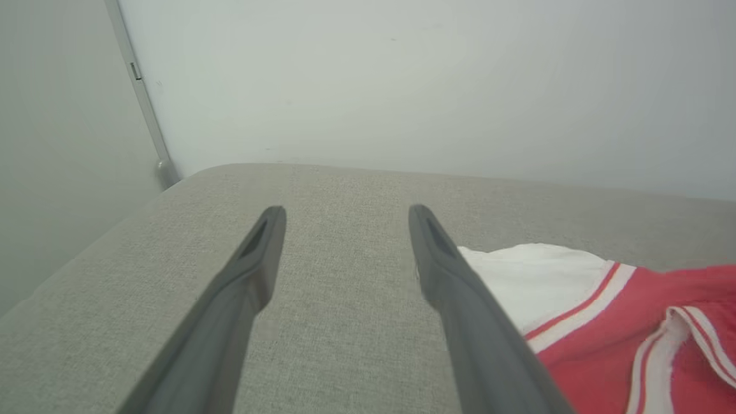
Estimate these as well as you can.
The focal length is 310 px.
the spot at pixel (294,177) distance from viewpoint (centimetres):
43.5
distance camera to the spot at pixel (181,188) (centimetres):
41.9
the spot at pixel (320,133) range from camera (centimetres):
65.1
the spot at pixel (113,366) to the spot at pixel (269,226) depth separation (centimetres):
11.3
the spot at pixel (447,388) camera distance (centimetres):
19.2
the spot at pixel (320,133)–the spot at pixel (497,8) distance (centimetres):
38.7
